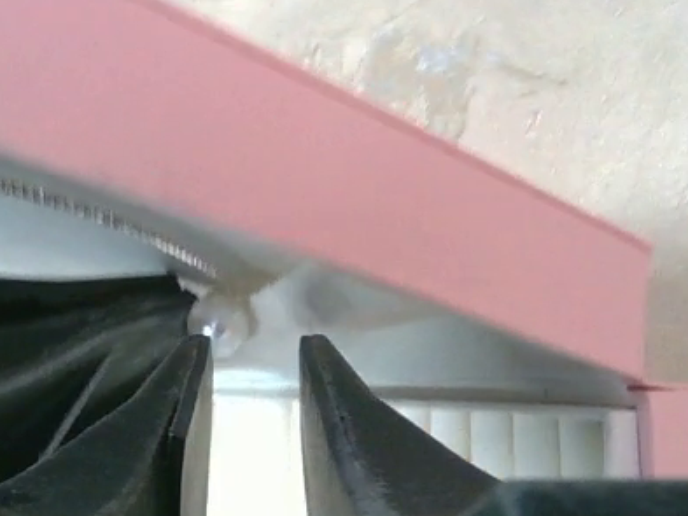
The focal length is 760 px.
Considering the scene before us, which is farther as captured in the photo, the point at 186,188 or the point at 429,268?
the point at 429,268

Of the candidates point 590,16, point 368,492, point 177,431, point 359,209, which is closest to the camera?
point 368,492

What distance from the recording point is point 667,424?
0.521ft

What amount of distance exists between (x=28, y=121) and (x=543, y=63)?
0.720 feet

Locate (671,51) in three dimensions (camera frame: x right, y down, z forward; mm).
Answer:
(98, -62, 242)

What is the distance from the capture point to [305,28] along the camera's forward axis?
0.41 meters

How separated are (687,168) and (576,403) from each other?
9.7cm

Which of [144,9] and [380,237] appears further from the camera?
[380,237]

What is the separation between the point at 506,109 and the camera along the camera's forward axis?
0.953 feet

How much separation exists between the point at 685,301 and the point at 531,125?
8.5cm

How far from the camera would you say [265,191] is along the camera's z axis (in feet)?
0.38

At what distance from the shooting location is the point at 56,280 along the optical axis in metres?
0.18

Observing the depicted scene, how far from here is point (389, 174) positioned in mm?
131

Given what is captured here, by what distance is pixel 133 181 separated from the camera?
0.10 m

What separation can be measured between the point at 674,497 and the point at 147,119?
8.8 centimetres

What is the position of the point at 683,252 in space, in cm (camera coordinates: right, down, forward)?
(9.7, -0.1, 23.2)

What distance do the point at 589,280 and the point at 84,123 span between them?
0.342ft

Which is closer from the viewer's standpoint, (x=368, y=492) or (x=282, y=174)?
(x=368, y=492)

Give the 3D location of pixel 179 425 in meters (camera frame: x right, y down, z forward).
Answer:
(-0.023, 0.023, 0.102)

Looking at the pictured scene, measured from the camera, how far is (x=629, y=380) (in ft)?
0.52

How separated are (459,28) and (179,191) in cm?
23.3

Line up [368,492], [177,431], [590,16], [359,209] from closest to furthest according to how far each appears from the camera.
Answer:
[368,492]
[177,431]
[359,209]
[590,16]

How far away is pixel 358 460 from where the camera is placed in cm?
8.6
